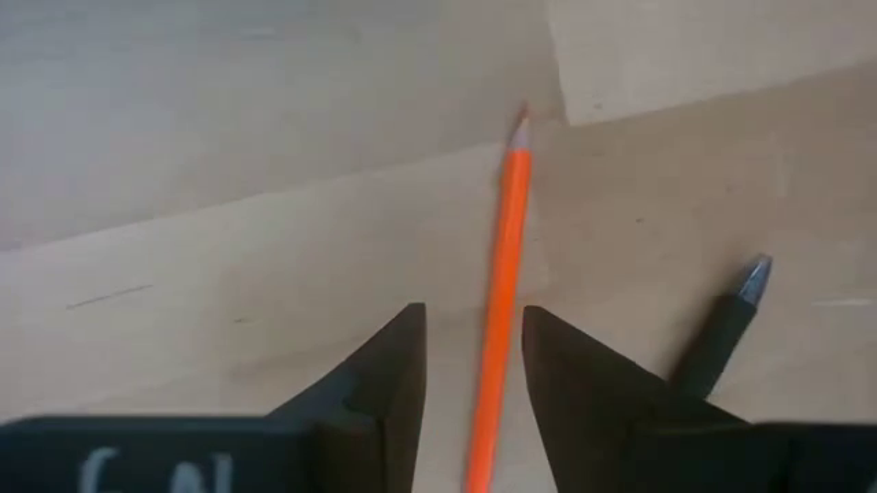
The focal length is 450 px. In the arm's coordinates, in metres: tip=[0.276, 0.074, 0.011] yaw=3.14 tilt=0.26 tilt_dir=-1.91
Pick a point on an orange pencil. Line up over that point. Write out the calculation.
Orange pencil: pixel (503, 260)
Going straight down, the gripper lands at: (461, 293)
Error right in the image ≈ 0.012 m
Error up in the image ≈ 0.010 m
Image right, in the arm's axes = (cos(yaw), sin(yaw)) = (cos(3.14), sin(3.14)) = (-1.000, 0.002)
Image up, in the arm's axes = (-sin(yaw), cos(yaw)) = (-0.002, -1.000)
Move = error right * image right + error up * image up = 0.012 * (-1.000, 0.002) + 0.010 * (-0.002, -1.000) = (-0.012, -0.010) m
Target = tip + move = (0.276, 0.074) + (-0.012, -0.010) = (0.264, 0.064) m
Length of the move = sqrt((-0.012)^2 + (-0.010)^2) = 0.016 m
Lined up to begin with (within 0.02 m)? 0.016 < 0.02, so yes
